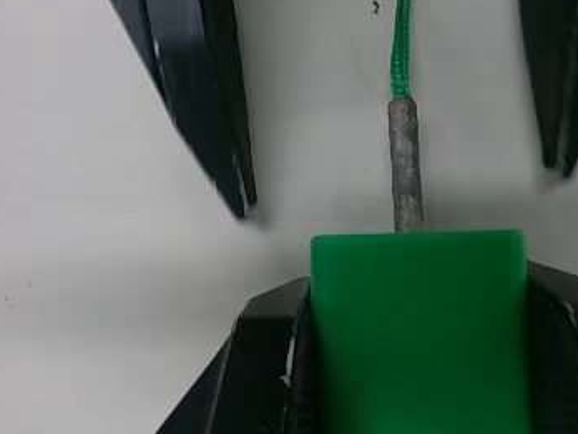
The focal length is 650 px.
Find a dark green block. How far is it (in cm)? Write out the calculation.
Position in the image: (419, 313)
Endpoints: (321, 346), (525, 340)
Size in pixels = √((525 - 321)² + (346 - 340)²) = 204 px
Actual size ≈ 2.6 cm
Depth = focal length · actual size / size in pixels = 650 · 2.6 / 204 = 8.3 cm
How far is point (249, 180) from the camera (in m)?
0.100
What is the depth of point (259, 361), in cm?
7.0
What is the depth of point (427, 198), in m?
0.105
